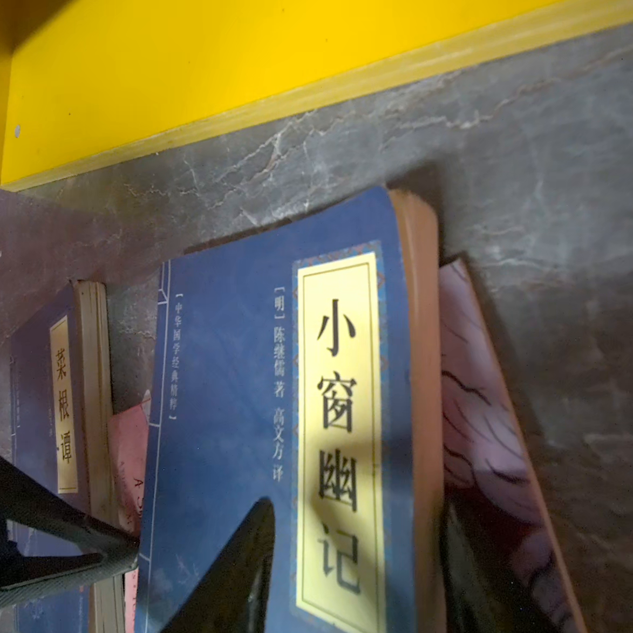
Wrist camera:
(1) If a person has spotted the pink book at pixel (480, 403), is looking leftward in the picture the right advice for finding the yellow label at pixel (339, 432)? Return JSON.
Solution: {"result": "yes"}
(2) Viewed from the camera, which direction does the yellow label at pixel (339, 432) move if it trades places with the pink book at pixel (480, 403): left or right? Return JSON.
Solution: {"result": "right"}
